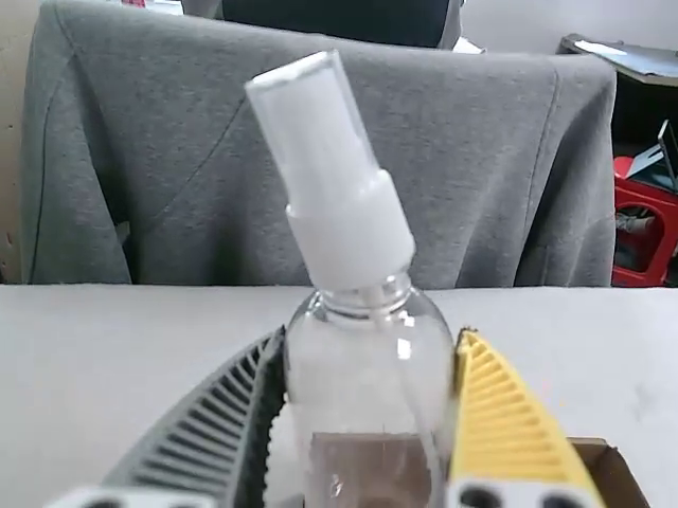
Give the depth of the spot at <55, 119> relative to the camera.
39 centimetres.
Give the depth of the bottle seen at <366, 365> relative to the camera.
10 centimetres.
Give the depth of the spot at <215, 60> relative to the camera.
35 centimetres.
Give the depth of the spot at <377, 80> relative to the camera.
36 centimetres.
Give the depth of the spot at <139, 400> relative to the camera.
32 centimetres.
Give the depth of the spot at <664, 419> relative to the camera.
34 centimetres.
